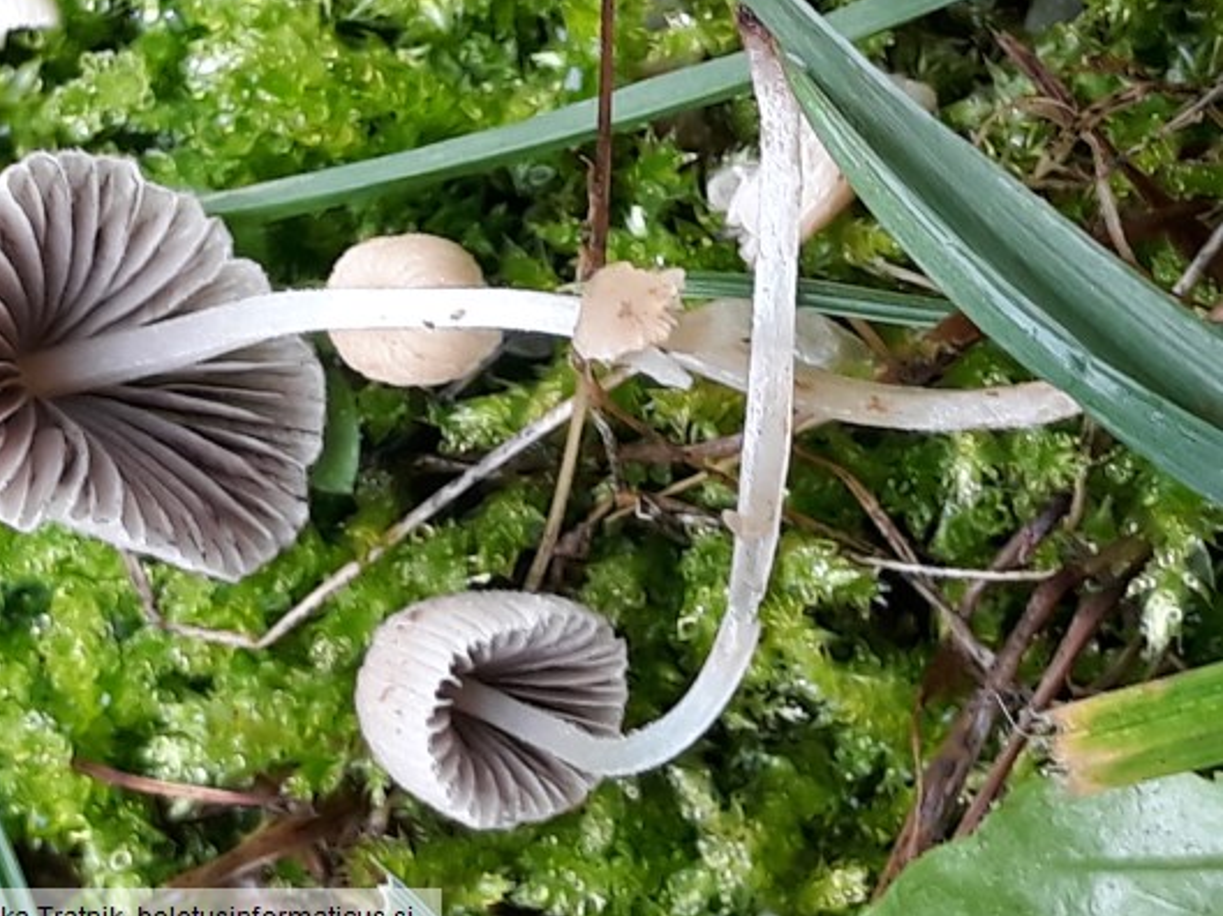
physical length of the mushroom stem located at (287, 322)	0.8 inches
measured depth of the brown stick located at (988, 711)	3.7 inches
the mushroom stem located at (287, 322) camera distance	3.6 inches
